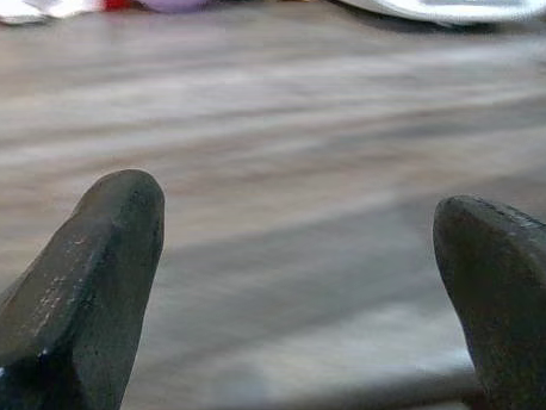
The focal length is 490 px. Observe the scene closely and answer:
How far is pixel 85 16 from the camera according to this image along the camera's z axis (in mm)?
530

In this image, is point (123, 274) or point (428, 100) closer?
point (123, 274)

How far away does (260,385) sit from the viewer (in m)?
0.160

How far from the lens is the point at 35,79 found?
36.7cm

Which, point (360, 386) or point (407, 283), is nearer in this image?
point (360, 386)

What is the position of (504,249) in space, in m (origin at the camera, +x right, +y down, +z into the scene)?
(0.037, 0.007, 0.078)

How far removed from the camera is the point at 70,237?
73 millimetres

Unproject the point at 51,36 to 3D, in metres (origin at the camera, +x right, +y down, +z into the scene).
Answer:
(-0.217, -0.166, 0.463)

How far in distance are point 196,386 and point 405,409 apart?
6.9 centimetres

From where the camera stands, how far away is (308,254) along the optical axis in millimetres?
209

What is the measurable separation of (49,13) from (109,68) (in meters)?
0.191

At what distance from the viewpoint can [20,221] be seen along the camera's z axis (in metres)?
0.220

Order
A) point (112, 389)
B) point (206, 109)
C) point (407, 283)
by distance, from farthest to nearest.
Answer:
point (206, 109)
point (407, 283)
point (112, 389)

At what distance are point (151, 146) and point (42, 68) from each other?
0.580ft

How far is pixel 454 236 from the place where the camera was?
0.097 m

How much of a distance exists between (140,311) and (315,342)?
0.095 meters

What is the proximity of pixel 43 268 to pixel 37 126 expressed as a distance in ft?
0.871

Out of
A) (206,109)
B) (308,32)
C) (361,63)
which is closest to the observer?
(206,109)

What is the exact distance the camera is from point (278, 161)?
273mm

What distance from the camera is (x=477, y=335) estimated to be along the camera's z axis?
87mm

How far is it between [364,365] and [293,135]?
0.167 meters

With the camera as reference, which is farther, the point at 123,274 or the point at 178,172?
the point at 178,172

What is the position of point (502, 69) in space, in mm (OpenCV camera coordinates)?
(205, -121, 426)
